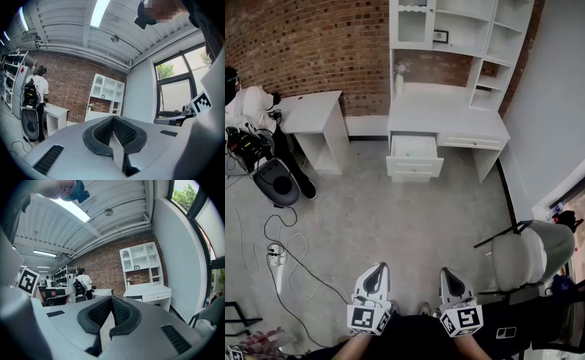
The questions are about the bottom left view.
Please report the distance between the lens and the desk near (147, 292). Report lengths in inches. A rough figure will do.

Around 36 inches

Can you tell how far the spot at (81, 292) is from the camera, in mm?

Around 1101 millimeters

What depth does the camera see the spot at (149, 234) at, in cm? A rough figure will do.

Around 139 centimeters

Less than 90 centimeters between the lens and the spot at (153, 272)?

No

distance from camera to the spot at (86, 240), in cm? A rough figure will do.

Around 206 centimeters

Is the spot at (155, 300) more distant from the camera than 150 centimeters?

No

